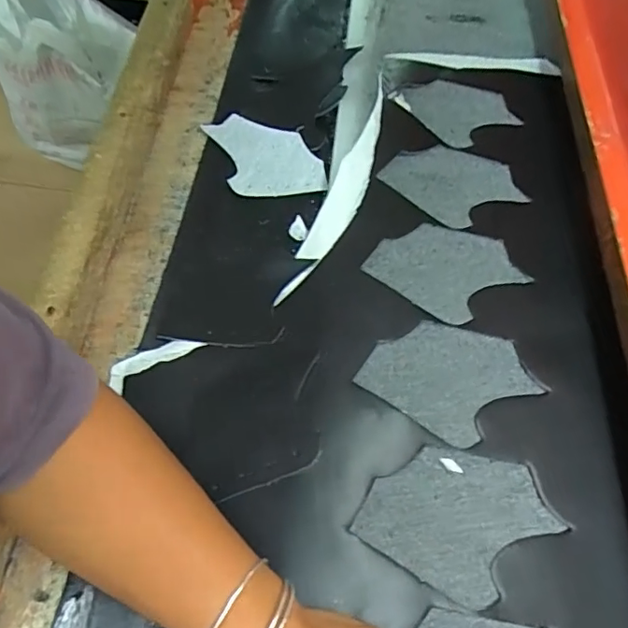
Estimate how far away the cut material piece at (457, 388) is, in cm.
44.3
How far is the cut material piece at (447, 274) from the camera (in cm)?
49.7
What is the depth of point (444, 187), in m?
0.546
